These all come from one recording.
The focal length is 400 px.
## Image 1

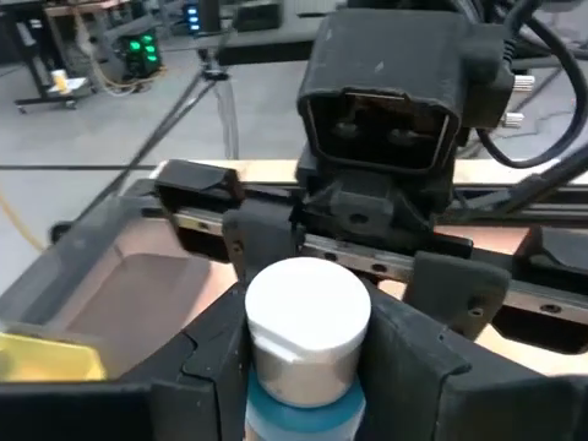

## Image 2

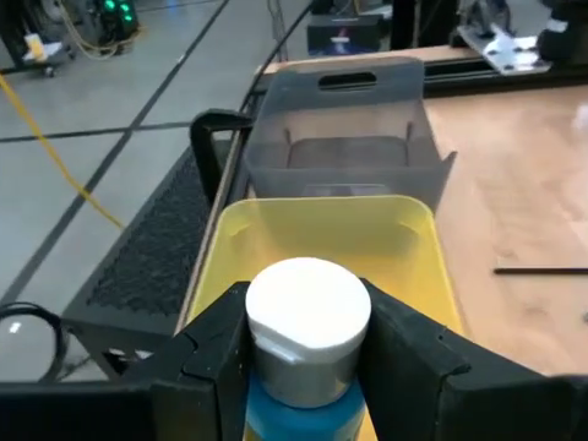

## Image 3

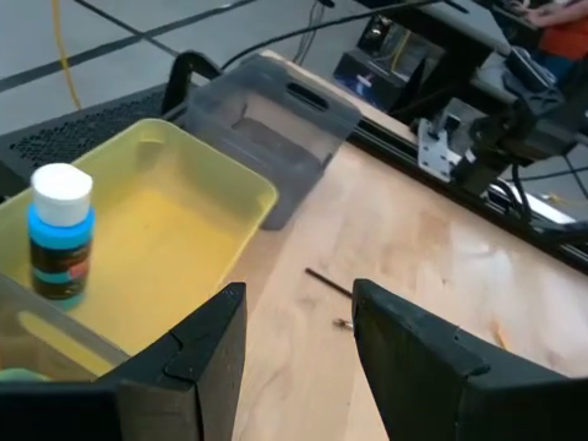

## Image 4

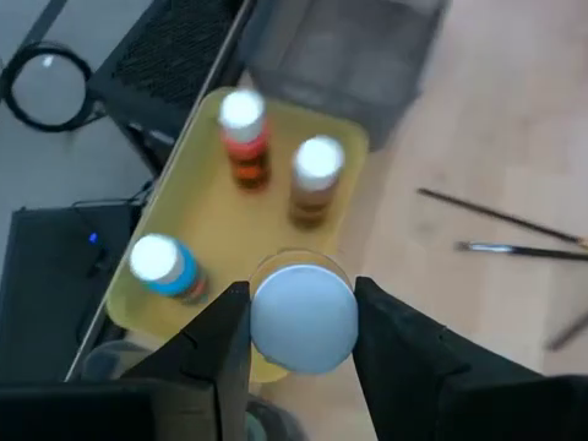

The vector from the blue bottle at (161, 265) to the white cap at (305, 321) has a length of 0.152 m.
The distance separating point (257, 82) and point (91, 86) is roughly 0.523 m.
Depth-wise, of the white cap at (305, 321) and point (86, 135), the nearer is the white cap at (305, 321).
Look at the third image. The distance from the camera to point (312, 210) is 0.433 m.
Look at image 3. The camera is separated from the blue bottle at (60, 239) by 0.197 m.
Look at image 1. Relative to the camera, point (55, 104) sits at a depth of 3.942 m.
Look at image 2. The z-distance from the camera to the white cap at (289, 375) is 0.083 m.
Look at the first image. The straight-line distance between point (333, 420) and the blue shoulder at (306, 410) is 0.006 m.
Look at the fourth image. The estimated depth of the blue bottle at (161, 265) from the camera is 0.219 m.
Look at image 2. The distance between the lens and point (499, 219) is 0.319 m.
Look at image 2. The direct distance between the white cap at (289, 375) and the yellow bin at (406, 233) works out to 0.181 m.
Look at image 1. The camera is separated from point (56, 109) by 3.841 m.
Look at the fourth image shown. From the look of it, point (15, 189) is 1.173 m from the camera.
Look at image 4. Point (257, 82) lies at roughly 0.297 m from the camera.
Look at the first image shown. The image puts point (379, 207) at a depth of 0.151 m.
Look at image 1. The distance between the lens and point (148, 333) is 0.354 m.
